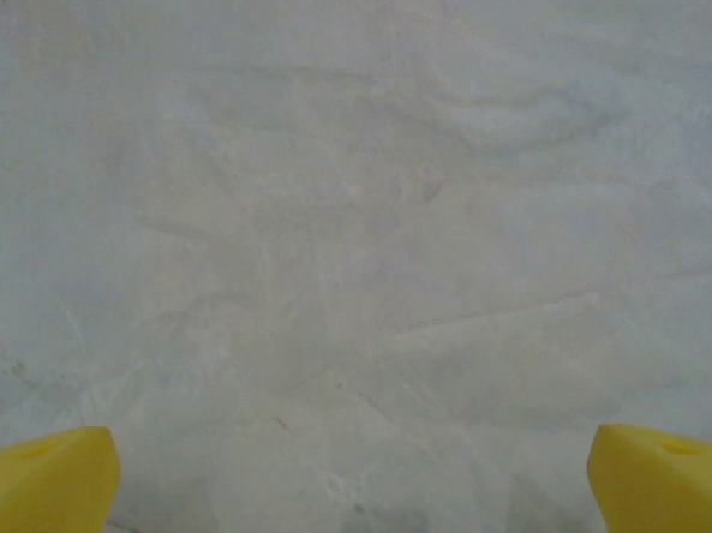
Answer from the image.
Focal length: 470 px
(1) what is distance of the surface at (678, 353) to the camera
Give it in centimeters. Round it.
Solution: 13 centimetres
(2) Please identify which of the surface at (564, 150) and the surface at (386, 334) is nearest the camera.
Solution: the surface at (386, 334)
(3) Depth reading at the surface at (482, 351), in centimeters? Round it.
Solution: 13 centimetres
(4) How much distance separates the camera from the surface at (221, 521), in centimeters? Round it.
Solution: 11 centimetres
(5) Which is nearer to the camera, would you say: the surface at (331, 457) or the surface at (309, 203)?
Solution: the surface at (331, 457)
